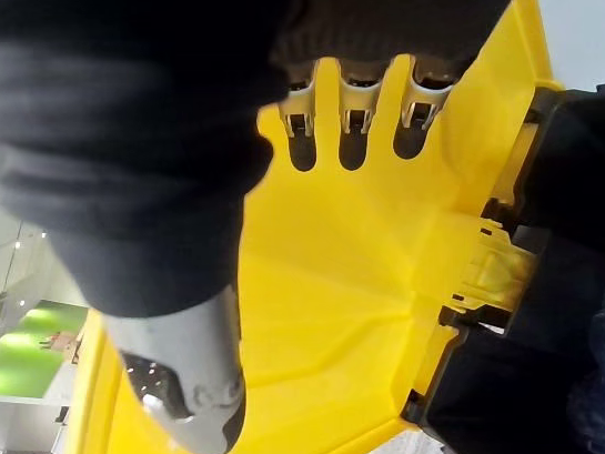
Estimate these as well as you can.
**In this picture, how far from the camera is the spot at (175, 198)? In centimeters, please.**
4.9 centimeters.

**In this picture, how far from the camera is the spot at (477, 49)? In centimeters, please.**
7.1 centimeters.

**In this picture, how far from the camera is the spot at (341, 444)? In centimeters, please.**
21.9 centimeters.

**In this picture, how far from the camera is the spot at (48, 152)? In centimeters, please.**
4.2 centimeters.

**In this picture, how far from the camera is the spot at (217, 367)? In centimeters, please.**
6.7 centimeters.

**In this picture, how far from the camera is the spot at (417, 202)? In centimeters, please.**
22.6 centimeters.

